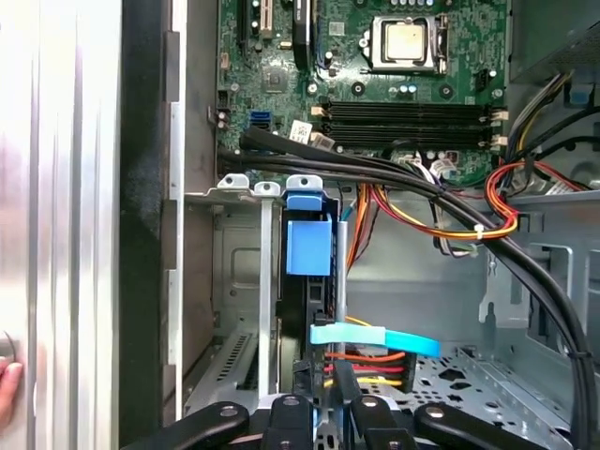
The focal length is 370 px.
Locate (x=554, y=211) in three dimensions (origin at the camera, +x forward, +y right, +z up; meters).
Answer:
(0.250, 0.173, 0.012)

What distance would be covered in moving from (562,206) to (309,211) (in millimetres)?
179

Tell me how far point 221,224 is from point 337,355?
7.32 inches

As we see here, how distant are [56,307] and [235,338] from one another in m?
0.18

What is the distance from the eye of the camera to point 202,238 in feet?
0.98

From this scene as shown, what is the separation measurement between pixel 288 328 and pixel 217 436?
0.293 ft

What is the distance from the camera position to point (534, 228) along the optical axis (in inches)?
10.72

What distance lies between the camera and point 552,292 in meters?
0.21

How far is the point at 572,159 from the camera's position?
32.4 cm

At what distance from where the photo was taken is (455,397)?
0.840 feet

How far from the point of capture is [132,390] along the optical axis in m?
0.17

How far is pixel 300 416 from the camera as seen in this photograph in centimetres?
10.1

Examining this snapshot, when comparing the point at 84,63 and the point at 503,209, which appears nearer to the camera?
the point at 503,209

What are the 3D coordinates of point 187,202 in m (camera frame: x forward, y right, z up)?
(0.189, -0.058, 0.014)

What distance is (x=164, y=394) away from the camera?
169 millimetres

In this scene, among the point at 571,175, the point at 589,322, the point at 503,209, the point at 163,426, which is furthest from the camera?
the point at 571,175

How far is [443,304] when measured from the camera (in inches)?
13.25

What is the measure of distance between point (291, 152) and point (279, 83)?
9.8 cm

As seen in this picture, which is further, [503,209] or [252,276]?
[252,276]

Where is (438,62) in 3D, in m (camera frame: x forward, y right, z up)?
(0.311, 0.117, 0.141)

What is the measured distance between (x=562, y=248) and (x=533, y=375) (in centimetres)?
9.9

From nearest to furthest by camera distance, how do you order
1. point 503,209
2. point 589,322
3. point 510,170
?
1. point 589,322
2. point 503,209
3. point 510,170

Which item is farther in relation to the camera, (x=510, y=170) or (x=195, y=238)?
(x=510, y=170)
